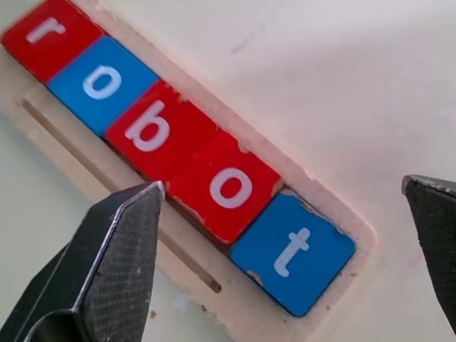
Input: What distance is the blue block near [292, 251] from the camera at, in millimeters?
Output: 132 mm
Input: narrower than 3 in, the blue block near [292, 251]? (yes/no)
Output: Yes
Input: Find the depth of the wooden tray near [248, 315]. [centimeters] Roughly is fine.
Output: 13 cm
